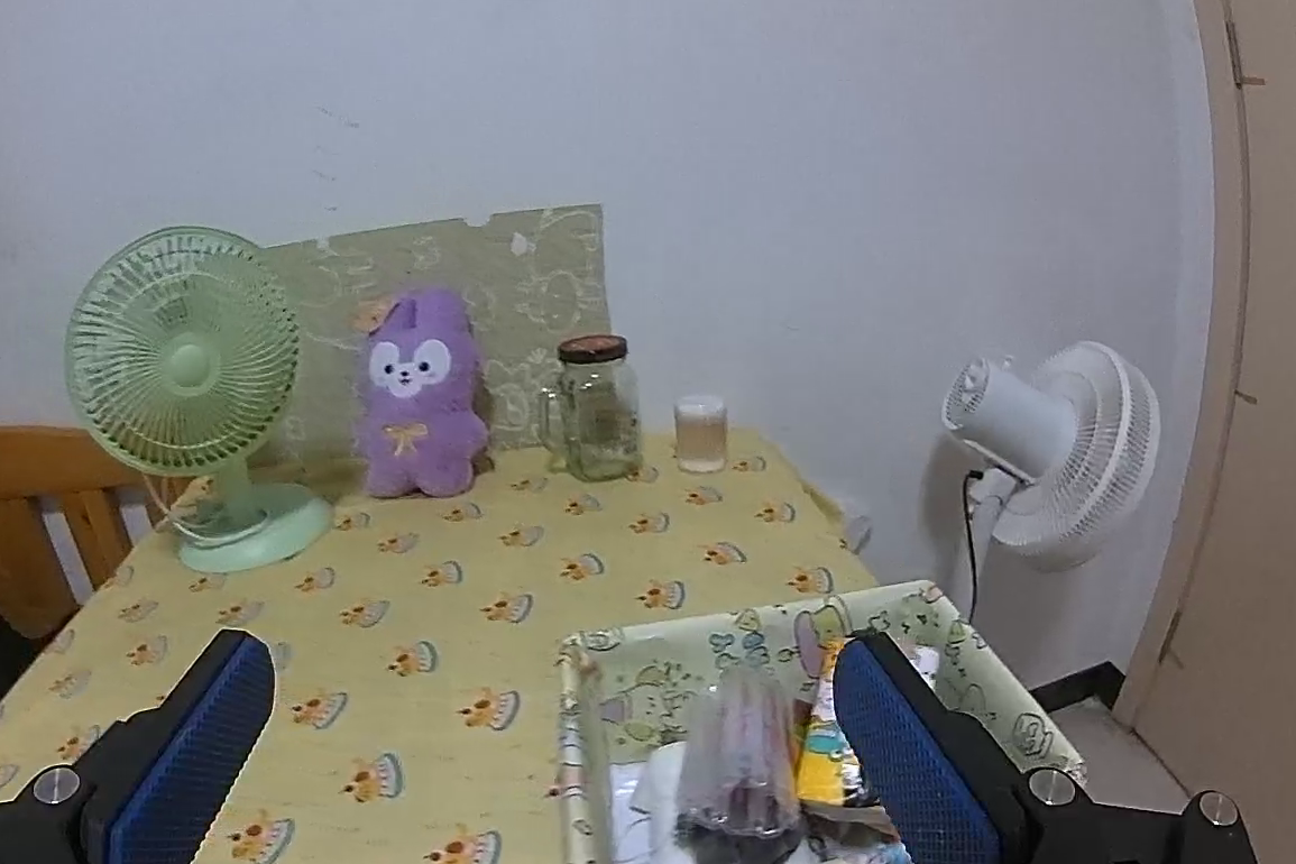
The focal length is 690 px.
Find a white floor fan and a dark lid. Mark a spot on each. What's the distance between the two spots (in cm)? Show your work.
White floor fan: at (1064, 442), depth: about 63.4 cm
Dark lid: at (597, 346), depth: about 69.1 cm
Difference across the image: about 54.9 cm
Depth difference = 69.1 - 63.4 = 5.7 cm
Total distance = sqrt(difference across the image^2 + depth difference^2) = sqrt(54.9^2 + 5.7^2) = 55.2 cm
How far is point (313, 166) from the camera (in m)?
0.71
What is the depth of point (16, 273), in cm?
71.1
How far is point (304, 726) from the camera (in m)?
0.40
